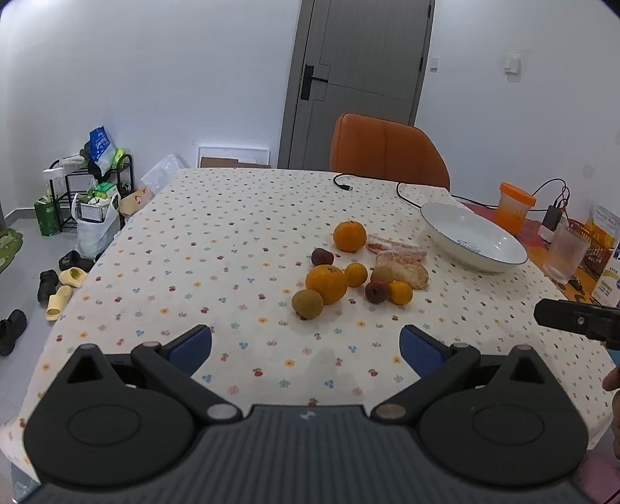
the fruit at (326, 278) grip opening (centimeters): 3.9
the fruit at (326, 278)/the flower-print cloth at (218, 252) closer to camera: fruit
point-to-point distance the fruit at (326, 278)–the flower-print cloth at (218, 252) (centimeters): 13.8
